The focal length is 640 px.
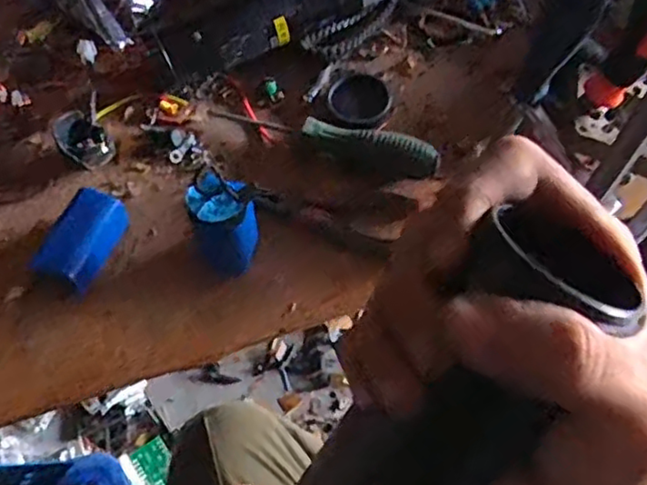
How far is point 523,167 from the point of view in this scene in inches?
7.43

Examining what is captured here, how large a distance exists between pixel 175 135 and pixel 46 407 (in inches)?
8.94

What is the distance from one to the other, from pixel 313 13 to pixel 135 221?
0.230 m

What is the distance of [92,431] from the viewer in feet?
3.654

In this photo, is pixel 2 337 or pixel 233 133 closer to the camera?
pixel 2 337

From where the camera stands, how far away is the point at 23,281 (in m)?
0.458

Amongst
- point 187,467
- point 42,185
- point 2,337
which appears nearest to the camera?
point 2,337

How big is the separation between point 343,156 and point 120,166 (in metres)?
0.181

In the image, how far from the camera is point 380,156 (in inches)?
19.42

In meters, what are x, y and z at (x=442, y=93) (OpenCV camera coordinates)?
(0.105, -0.133, 0.562)

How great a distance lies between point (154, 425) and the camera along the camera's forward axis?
1.137 m

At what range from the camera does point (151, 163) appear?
1.683 feet

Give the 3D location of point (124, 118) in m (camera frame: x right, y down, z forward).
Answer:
(-0.167, -0.104, 0.528)

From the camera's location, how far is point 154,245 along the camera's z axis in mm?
477

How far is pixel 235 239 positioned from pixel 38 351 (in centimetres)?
15.6

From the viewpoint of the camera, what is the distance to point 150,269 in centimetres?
47.0

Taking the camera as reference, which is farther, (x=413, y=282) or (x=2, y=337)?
(x=2, y=337)

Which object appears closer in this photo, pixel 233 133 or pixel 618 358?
pixel 618 358

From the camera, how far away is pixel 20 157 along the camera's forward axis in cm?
50.5

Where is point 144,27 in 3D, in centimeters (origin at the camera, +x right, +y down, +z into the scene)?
(-16.1, -19.3, 56.5)

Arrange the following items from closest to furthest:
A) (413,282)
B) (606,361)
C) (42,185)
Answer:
1. (606,361)
2. (413,282)
3. (42,185)

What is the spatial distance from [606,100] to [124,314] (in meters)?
0.357

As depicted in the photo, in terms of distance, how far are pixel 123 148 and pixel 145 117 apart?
0.112 ft
